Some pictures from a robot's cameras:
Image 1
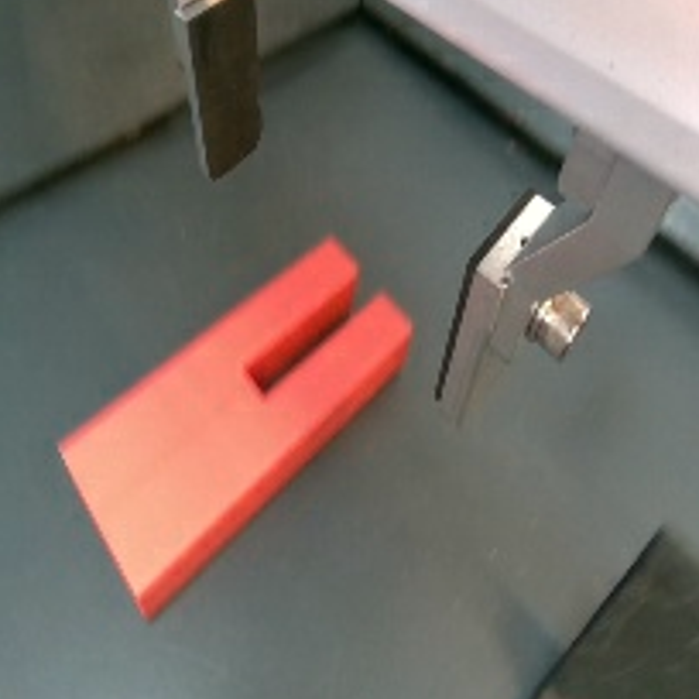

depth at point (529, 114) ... 245 mm.
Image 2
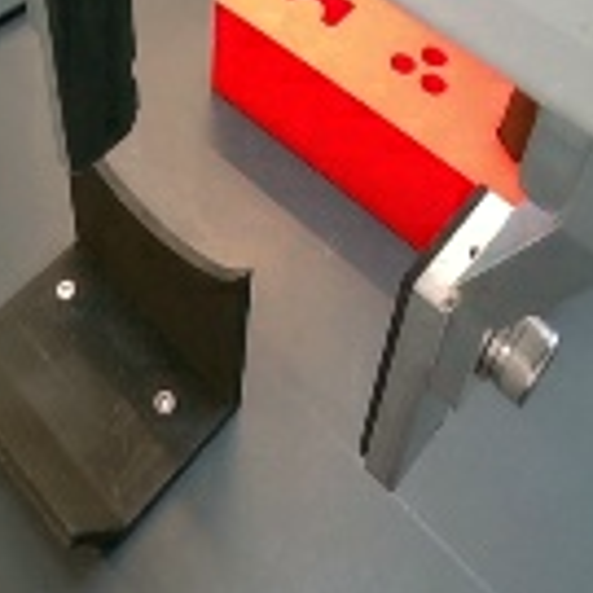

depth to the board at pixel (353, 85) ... 400 mm.
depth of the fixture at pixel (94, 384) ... 328 mm.
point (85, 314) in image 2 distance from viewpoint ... 349 mm.
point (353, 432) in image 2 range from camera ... 344 mm.
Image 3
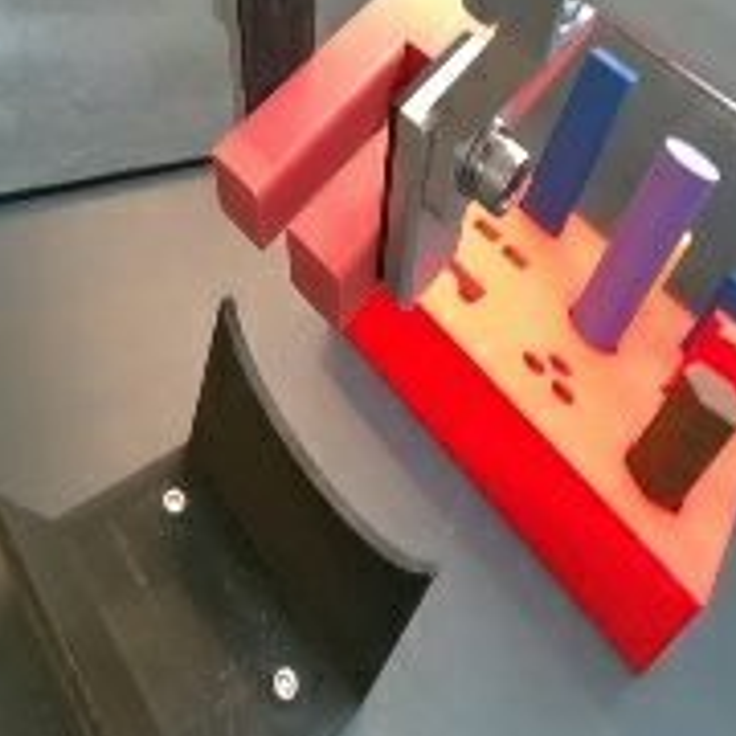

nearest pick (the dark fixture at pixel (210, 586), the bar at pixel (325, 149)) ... The bar.
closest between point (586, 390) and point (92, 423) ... Point (92, 423).
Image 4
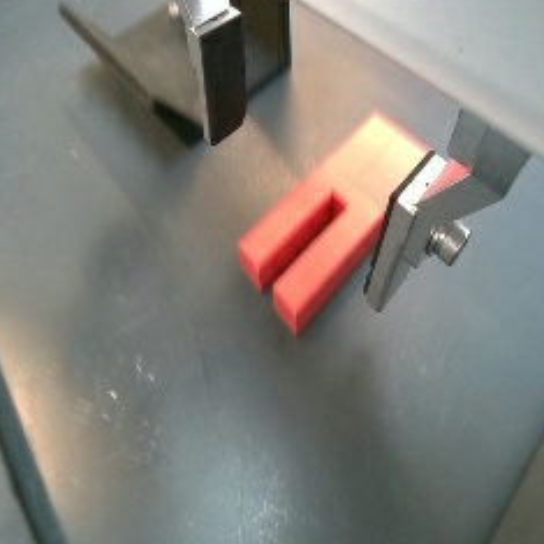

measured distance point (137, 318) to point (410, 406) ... 128 mm.
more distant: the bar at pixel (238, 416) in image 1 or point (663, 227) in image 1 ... Point (663, 227) in image 1.
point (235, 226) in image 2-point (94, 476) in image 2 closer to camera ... Point (94, 476) in image 2.
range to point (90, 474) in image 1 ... 134 mm.
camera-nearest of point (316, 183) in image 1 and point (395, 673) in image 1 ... Point (395, 673) in image 1.
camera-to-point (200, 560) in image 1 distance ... 138 mm.
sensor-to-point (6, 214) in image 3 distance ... 349 mm.
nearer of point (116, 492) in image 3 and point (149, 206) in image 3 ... Point (116, 492) in image 3.
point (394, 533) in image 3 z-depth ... 335 mm.
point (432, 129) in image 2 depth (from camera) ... 389 mm.
